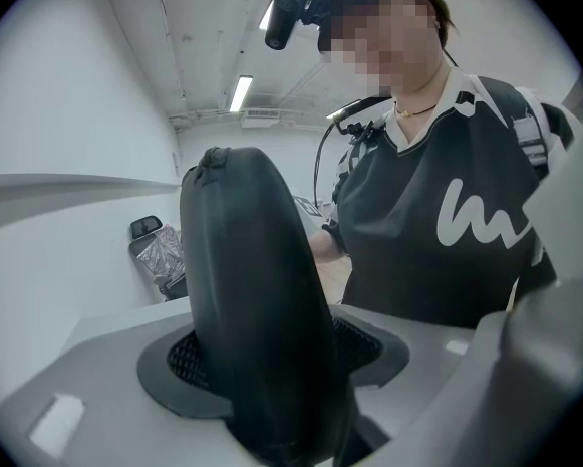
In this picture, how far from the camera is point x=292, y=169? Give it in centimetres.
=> 387.7cm
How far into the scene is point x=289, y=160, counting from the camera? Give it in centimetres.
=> 382.1cm
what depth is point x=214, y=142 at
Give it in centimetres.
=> 313.2cm
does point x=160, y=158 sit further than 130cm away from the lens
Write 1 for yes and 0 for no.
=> 1
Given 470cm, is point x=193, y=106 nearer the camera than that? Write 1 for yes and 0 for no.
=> 1
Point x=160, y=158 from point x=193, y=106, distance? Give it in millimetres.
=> 1162mm
